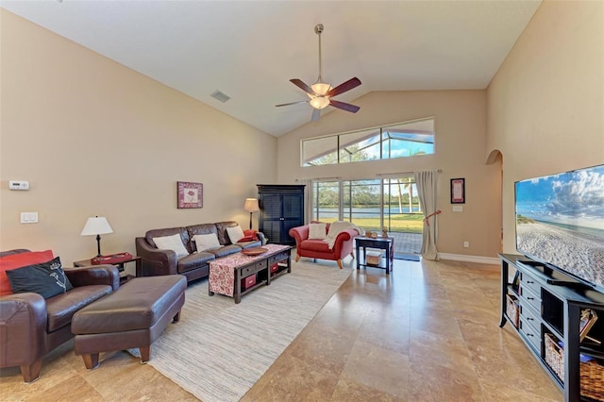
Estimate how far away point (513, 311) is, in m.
2.22
